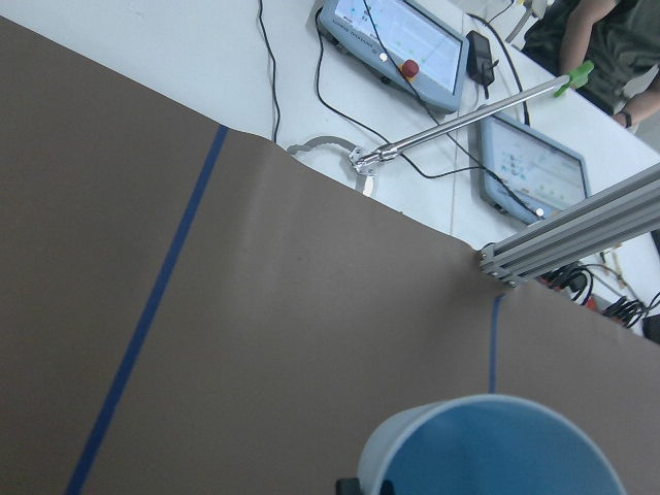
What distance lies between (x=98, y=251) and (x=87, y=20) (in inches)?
14.50

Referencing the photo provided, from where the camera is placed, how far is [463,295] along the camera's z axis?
59.6 centimetres

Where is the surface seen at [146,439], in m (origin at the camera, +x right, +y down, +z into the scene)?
(-0.141, 0.146, 0.368)

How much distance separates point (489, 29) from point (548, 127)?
0.257 meters

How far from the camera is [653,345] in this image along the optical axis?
2.532 feet

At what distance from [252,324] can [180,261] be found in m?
0.086

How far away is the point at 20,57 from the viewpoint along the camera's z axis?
430 mm

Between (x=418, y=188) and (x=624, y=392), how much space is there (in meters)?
0.428

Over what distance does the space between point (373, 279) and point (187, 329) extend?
8.39 inches

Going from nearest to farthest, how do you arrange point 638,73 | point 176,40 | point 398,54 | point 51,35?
point 51,35
point 176,40
point 398,54
point 638,73

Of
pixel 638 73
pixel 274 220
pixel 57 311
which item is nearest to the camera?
pixel 57 311

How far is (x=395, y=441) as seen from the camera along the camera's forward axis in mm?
189

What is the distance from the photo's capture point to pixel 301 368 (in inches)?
17.86

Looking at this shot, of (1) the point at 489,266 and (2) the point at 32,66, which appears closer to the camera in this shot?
(2) the point at 32,66

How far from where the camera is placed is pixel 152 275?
0.417 metres

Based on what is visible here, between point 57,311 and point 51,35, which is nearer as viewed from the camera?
point 57,311

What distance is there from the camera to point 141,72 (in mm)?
611

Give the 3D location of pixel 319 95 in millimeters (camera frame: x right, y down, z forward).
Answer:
(-18, -244, 754)

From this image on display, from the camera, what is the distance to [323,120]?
2.421ft

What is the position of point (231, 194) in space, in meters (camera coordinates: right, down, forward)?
(-0.100, -0.057, 0.485)

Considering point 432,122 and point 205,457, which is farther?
point 432,122

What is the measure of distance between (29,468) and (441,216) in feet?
2.105

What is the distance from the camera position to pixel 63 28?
57.9cm
